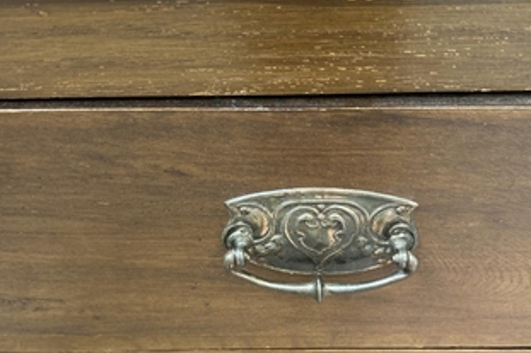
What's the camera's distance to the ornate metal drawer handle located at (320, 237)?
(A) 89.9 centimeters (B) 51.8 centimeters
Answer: A
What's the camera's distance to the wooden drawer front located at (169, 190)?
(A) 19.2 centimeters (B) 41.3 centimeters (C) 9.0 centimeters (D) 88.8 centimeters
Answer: D
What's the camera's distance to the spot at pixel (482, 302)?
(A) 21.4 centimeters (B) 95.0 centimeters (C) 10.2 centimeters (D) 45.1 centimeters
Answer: B
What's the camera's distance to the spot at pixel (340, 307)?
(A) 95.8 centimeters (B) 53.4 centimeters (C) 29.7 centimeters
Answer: A
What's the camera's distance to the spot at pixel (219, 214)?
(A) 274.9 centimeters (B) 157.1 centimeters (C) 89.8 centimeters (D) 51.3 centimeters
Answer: C
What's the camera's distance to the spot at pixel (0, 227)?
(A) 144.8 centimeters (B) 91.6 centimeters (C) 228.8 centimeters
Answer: B
